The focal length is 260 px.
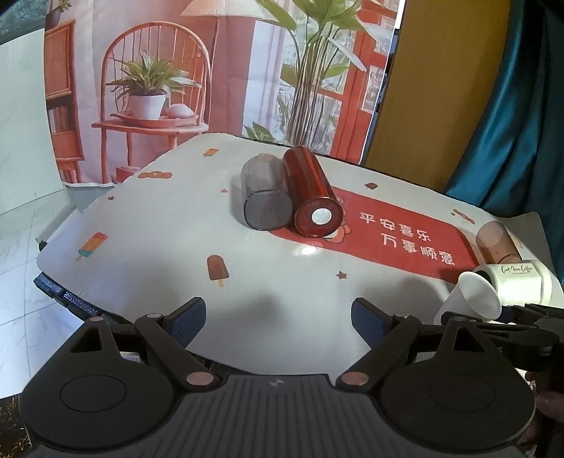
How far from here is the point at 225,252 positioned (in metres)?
0.296

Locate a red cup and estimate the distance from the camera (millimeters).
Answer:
(312, 192), 324 millimeters

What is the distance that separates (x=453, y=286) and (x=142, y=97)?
3.024 ft

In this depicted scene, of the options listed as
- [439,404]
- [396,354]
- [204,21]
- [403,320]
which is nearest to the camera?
[439,404]

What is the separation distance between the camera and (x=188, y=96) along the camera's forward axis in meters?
0.677

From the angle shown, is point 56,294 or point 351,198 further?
point 351,198

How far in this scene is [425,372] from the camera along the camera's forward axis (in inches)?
2.19

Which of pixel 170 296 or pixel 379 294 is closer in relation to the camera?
pixel 170 296

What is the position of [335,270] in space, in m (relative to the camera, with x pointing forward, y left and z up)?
(0.300, -0.066, -0.037)

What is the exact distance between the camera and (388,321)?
0.106m

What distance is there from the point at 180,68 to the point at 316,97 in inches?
16.16

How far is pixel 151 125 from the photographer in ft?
2.398

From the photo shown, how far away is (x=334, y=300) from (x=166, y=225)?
22.2 centimetres

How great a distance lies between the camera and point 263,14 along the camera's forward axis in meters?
0.515

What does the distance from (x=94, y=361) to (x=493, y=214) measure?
814 mm

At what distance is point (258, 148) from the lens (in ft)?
1.832

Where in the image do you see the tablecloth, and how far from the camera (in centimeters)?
[159, 247], 28.3 centimeters

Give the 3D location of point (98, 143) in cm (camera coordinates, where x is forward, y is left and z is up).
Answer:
(75.9, 66.4, 35.0)

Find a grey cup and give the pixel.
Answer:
(264,194)

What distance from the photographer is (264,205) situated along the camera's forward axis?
0.312 m
